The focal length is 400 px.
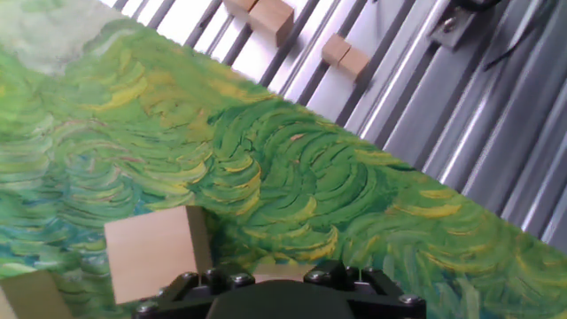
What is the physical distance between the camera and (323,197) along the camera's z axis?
35.2 centimetres

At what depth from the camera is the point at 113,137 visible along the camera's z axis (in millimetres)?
357

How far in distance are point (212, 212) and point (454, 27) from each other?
0.917 feet

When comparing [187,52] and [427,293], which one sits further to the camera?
[187,52]

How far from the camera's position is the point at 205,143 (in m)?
0.358

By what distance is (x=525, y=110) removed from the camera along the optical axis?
0.371 meters

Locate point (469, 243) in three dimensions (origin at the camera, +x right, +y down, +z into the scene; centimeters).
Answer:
(16.0, 7.6, 34.8)

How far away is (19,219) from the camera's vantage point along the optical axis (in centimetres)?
34.3

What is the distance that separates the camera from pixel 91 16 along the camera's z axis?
1.232 ft

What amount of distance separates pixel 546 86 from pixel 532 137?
0.052 meters

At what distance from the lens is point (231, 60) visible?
373mm

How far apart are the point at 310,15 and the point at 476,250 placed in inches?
10.21

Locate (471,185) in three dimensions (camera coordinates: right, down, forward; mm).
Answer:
(166, 27, 359)

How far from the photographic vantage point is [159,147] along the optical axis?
14.06 inches

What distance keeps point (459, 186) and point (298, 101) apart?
163 millimetres

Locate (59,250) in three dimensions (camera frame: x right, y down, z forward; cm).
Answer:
(-19.1, 8.0, 34.0)

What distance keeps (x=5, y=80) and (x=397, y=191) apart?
0.367 meters

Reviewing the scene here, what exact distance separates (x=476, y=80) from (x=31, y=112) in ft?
1.332

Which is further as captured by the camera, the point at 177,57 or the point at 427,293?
the point at 177,57

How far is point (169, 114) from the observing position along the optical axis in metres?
0.362
